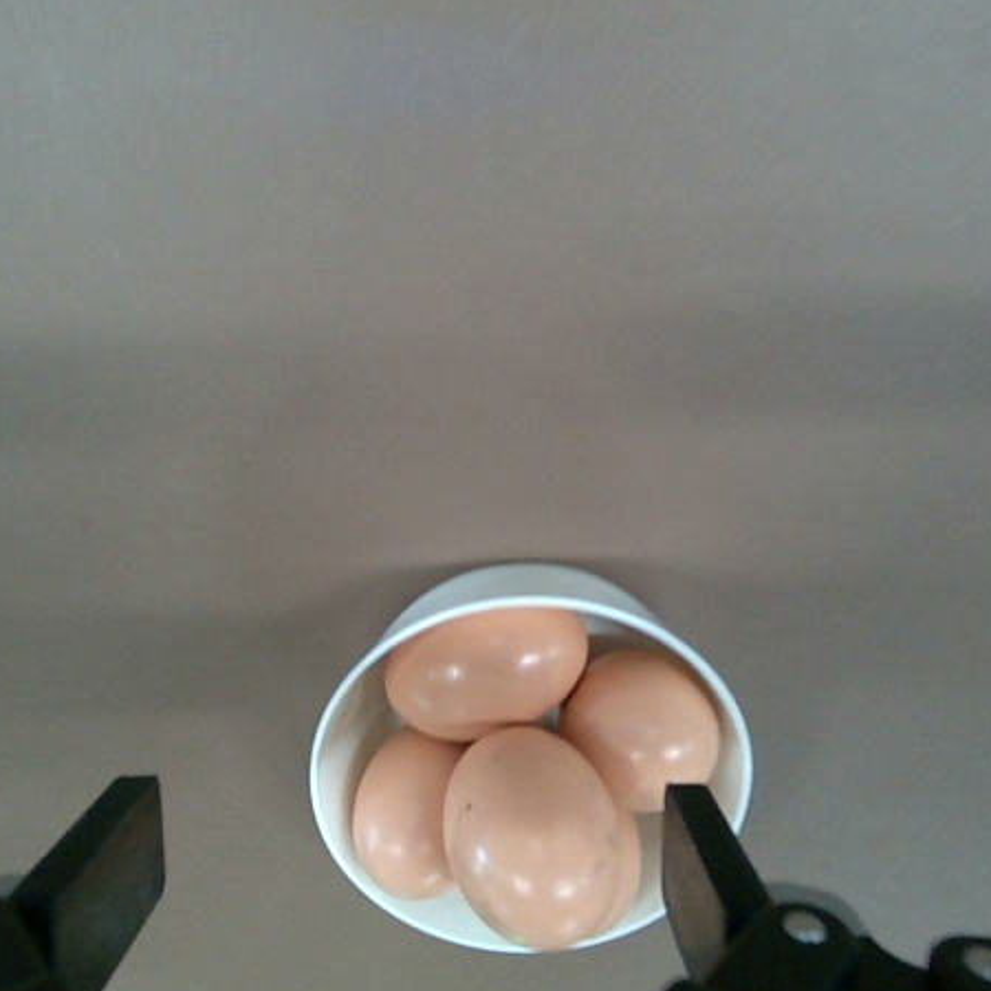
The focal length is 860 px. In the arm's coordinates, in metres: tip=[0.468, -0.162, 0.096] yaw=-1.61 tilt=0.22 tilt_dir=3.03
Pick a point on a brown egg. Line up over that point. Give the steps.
Brown egg: pixel (483, 672)
Where the gripper would land: (436, 637)
Offset right in the image: about 0.012 m
Offset up in the image: about -0.008 m
Image right, in the arm's axes = (cos(yaw), sin(yaw)) = (cos(-1.61), sin(-1.61)) = (-0.039, -0.999)
Image up, in the arm's axes = (-sin(yaw), cos(yaw)) = (0.999, -0.039)
Move = offset right * image right + offset up * image up = 0.012 * (-0.039, -0.999) + (-0.008) * (0.999, -0.039) = (-0.008, -0.012) m
New position = tip + move = (0.468, -0.162) + (-0.008, -0.012) = (0.460, -0.174) m
Distance to move = sqrt((-0.008)^2 + (-0.012)^2) = 0.014 m
Already lined up (within 0.02 m)? 0.014 < 0.02, so yes
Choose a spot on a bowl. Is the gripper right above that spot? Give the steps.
Bowl: pixel (355, 723)
Where the gripper would land: (436, 637)
Offset right in the image: about -0.025 m
Offset up in the image: about -0.033 m
Image right, in the arm's axes = (cos(yaw), sin(yaw)) = (cos(-1.61), sin(-1.61)) = (-0.039, -0.999)
Image up, in the arm's axes = (-sin(yaw), cos(yaw)) = (0.999, -0.039)
Move = offset right * image right + offset up * image up = -0.025 * (-0.039, -0.999) + (-0.033) * (0.999, -0.039) = (-0.032, 0.026) m
New position = tip + move = (0.468, -0.162) + (-0.032, 0.026) = (0.436, -0.136) m
Distance to move = sqrt((-0.032)^2 + 0.026^2) = 0.041 m
Lined up (within 0.02 m)? 0.041 >= 0.02, so no
